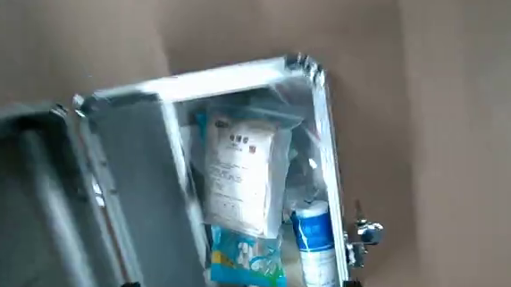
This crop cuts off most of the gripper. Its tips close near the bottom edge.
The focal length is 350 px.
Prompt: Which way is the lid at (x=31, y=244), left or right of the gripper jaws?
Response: Left, no doubt.

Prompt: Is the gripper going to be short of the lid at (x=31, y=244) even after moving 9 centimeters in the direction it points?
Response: No

